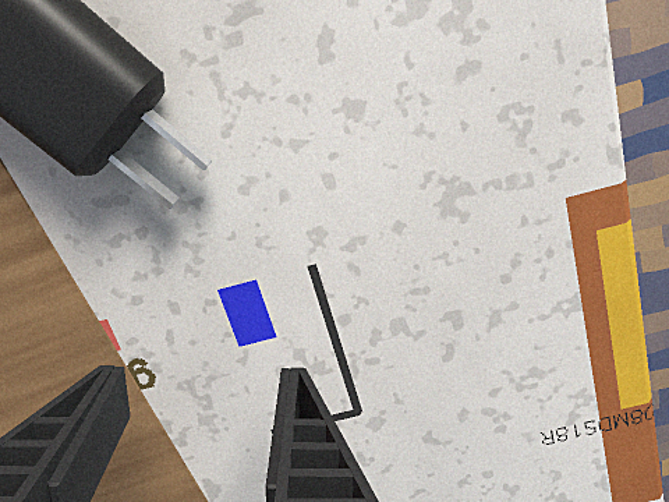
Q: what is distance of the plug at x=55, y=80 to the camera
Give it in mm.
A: About 131 mm.
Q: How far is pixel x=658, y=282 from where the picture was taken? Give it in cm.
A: About 95.7 cm from the camera.
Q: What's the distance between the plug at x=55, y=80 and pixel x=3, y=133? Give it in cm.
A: 3.3 cm or so.
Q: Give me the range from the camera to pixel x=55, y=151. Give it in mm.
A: Looks like 138 mm.
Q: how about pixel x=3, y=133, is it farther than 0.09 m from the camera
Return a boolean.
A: true
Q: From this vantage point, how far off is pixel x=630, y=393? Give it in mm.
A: That's 181 mm.
